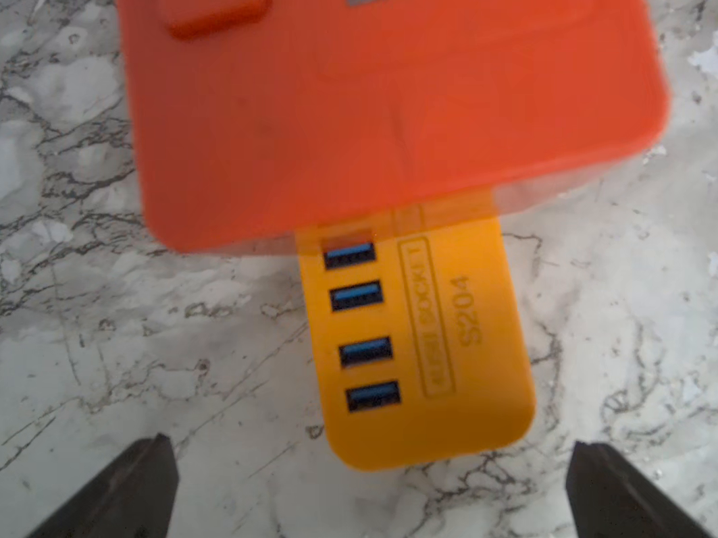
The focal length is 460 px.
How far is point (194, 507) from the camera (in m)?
0.134
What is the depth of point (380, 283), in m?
0.108
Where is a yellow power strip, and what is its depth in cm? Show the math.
Position in the image: (412, 311)
Endpoints: (313, 355), (518, 318)
Size in the image = √((518 − 313)² + (355 − 318)²) = 208 px
Real size ≈ 4.8 cm
Distance = focal length × real size / size in the image = 460 × 4.8 / 208 = 10.6 cm
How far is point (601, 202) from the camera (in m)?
0.135
